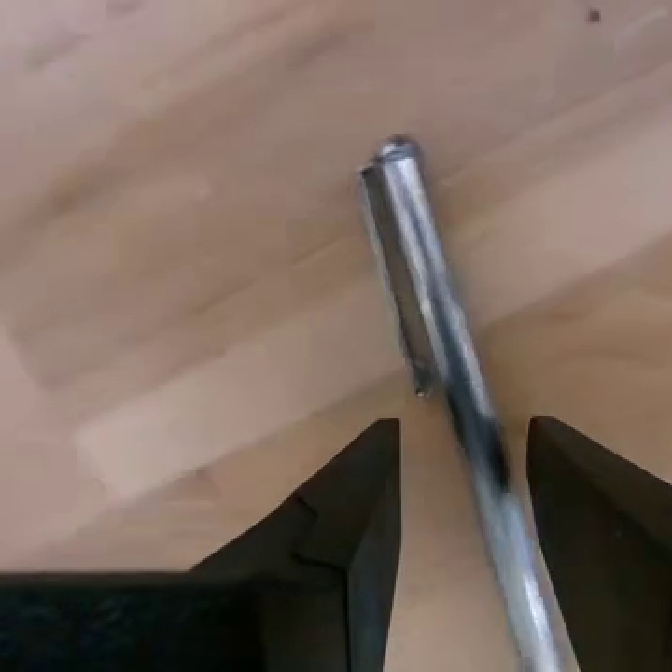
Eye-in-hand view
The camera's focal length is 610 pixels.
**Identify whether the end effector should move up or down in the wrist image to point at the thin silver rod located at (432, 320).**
up

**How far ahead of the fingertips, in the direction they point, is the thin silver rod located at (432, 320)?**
0.2 inches

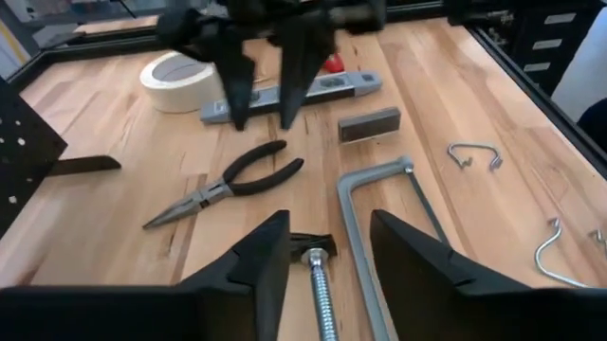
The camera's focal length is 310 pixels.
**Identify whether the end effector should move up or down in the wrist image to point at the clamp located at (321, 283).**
down

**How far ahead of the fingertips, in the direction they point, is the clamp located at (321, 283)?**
3.0 inches

